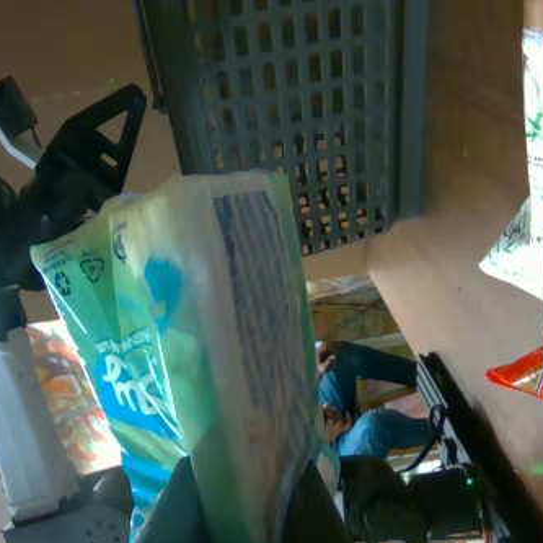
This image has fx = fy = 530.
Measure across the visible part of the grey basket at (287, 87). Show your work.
True size ≈ 27.9 cm
Opposite edges: (173, 127), (423, 127)
Size in pixels = 423 - 173 = 250 px
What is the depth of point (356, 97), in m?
0.559
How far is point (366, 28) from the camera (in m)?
0.523
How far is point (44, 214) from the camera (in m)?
0.480
